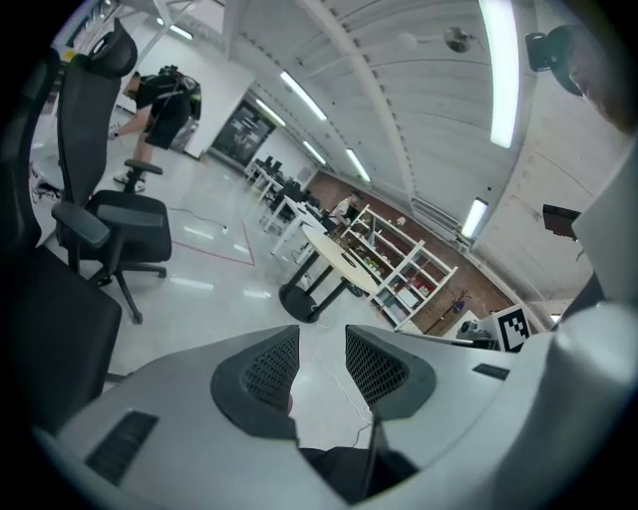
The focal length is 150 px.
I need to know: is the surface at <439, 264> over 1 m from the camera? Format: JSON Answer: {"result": true}
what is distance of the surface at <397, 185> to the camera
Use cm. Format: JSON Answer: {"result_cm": 377.5}
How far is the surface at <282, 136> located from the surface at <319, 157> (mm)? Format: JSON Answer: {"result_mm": 1602}
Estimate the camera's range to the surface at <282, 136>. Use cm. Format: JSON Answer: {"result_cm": 463.3}
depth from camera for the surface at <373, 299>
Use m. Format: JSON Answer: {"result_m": 3.812}
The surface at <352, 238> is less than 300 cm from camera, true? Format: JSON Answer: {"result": false}
